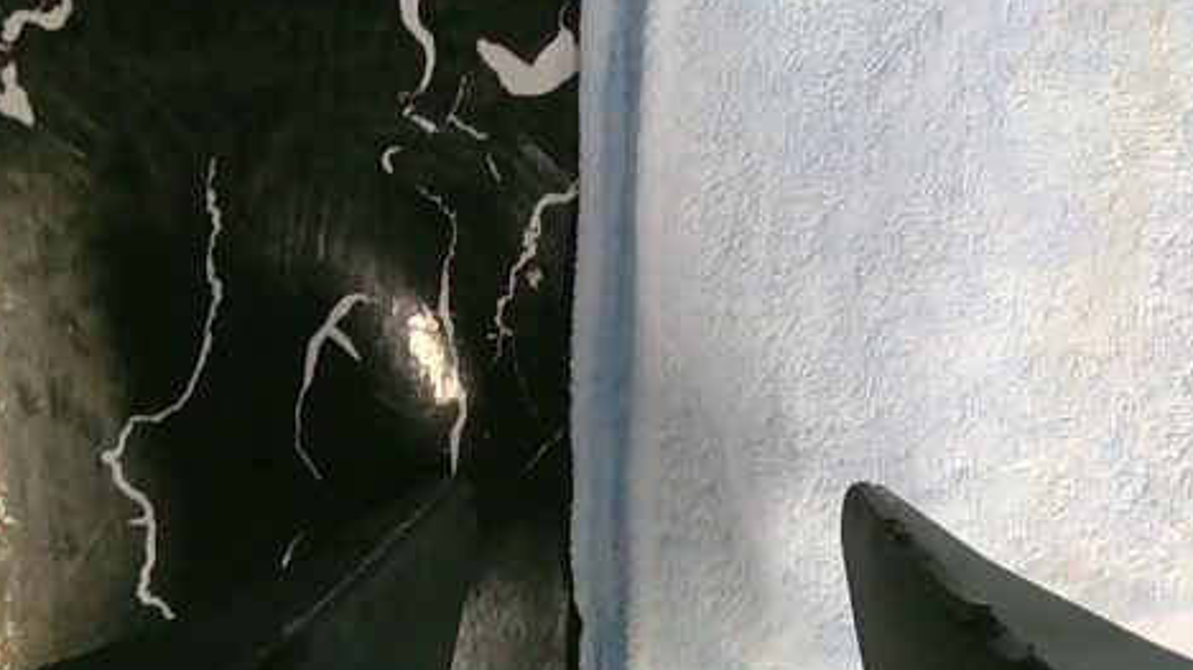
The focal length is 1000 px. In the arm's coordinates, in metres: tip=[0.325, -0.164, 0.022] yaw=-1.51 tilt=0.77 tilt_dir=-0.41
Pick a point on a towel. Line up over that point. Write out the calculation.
Towel: pixel (1031, 98)
Spot straight below the gripper: (617, 488)
Error right in the image ~ 0.076 m
Error up in the image ~ 0.064 m
Image right, in the arm's axes = (cos(yaw), sin(yaw)) = (cos(-1.51), sin(-1.51)) = (0.061, -0.998)
Image up, in the arm's axes = (-sin(yaw), cos(yaw)) = (0.998, 0.061)
Move = error right * image right + error up * image up = 0.076 * (0.061, -0.998) + 0.064 * (0.998, 0.061) = (0.069, -0.072) m
Goal = tip + move = (0.325, -0.164) + (0.069, -0.072) = (0.394, -0.236) m
Distance to move = sqrt(0.069**2 + (-0.072)**2) = 0.100 m
Already lined up (within 0.02 m)? 0.100 >= 0.02, so no
